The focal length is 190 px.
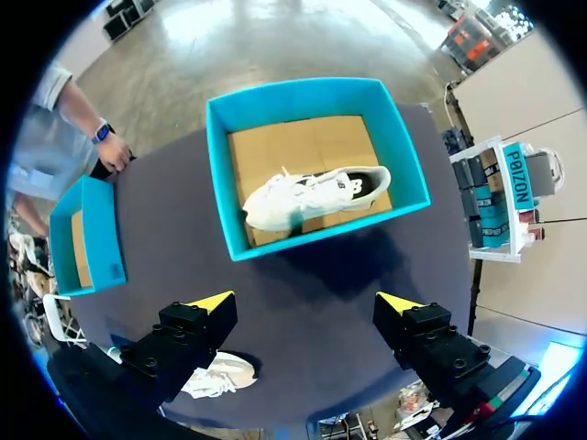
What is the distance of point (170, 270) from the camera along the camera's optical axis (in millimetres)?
382

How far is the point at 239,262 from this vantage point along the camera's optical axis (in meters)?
0.41

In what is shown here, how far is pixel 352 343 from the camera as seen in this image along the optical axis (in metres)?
0.43

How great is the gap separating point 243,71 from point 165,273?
1.72 meters

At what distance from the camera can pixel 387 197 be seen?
45.6cm

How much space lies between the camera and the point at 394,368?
1.467 ft

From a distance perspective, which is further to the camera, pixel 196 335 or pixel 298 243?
pixel 298 243

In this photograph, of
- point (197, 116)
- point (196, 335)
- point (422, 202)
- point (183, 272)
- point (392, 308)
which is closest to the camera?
point (196, 335)

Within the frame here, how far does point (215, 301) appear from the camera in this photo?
91 millimetres

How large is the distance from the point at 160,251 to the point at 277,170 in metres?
0.36

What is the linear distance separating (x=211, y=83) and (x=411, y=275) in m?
1.92

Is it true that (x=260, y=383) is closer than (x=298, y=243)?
No

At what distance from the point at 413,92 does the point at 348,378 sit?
241.9 centimetres

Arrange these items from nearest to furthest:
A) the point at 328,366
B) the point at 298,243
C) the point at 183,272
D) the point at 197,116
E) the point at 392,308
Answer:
the point at 392,308
the point at 298,243
the point at 183,272
the point at 328,366
the point at 197,116

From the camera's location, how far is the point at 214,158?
27.4cm

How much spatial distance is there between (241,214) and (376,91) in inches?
16.68

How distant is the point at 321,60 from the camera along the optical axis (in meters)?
1.35

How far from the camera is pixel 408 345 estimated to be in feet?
0.21

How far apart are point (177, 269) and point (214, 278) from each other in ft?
0.34

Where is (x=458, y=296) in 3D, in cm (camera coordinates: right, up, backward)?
(53.0, -24.9, -48.7)

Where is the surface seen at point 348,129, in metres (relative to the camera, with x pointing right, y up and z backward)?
(0.108, 0.248, -0.450)

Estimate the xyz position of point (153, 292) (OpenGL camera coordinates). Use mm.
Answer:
(-406, -180, -371)

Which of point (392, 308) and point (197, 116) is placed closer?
point (392, 308)
